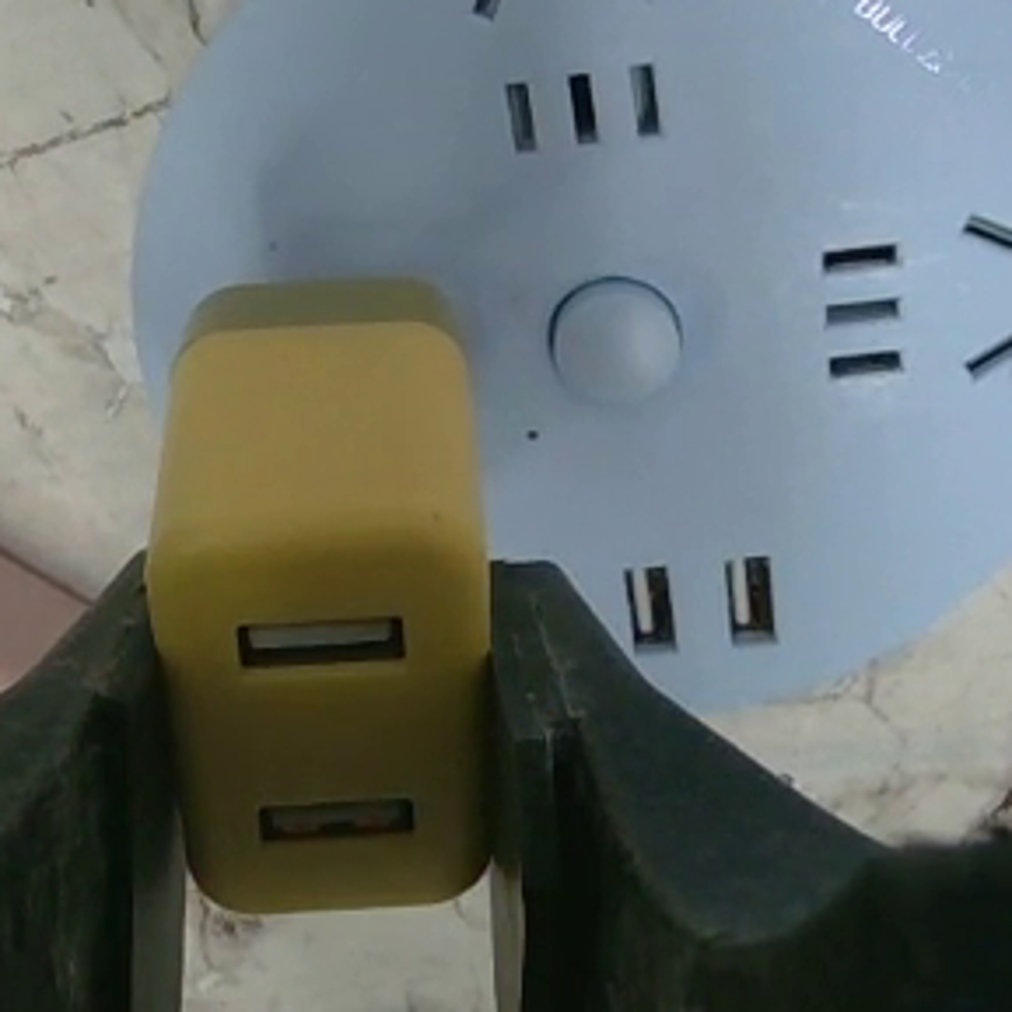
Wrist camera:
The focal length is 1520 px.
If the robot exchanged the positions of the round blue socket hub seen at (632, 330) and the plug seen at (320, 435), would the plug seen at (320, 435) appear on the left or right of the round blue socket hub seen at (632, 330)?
Right
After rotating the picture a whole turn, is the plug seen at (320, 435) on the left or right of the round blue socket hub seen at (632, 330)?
Left
